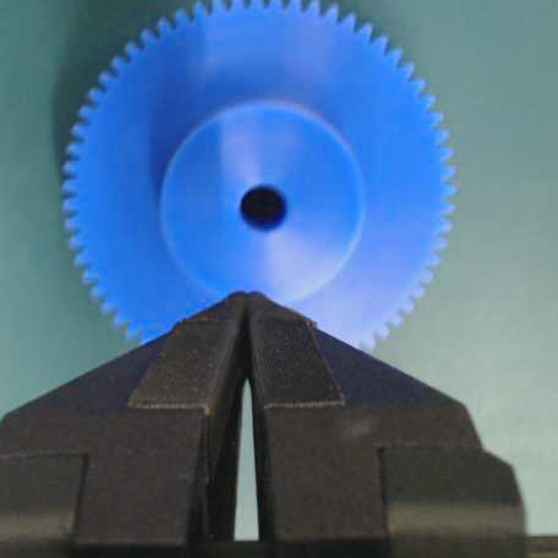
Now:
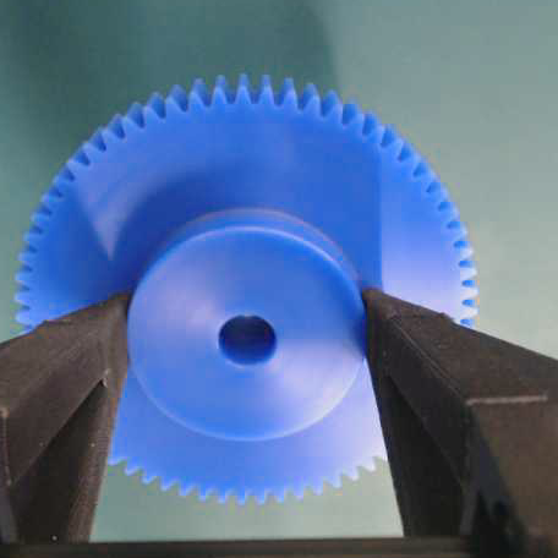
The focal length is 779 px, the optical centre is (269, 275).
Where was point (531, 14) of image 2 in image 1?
out of view
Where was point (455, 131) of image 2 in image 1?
[513, 34]
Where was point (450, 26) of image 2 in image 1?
out of view
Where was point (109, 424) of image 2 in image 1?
moved
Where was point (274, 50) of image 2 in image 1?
out of view
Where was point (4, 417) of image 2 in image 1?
on the gripper
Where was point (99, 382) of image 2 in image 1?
on the gripper
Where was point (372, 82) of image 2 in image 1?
out of view
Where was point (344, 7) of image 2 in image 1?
out of view
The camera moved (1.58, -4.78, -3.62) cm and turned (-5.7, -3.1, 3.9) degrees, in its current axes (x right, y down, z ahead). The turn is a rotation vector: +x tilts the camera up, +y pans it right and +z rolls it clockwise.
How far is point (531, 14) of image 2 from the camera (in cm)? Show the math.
Same point in image 1: out of view, so can't triangulate
Depth by eye ≈ 22.5 cm
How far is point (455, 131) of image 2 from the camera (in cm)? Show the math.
Same point in image 1: (513, 34)
Lens distortion: small
Without the rotation = (513, 34) rotated by (5.7, 3.1, -3.9) degrees = (550, -78)
Shift in y = -78 − 131 = -209 px
Pixels from centre = -78 − 275 = -353 px
Depth = (focal length × move down − pixels from centre × move ahead) ÷ shift = (779 × (-4.78) − (-353) × (-3.62)) ÷ (-209) = (-3723.62 − 1277.86) ÷ (-209) = -5001.48 ÷ (-209) = 23.9 cm
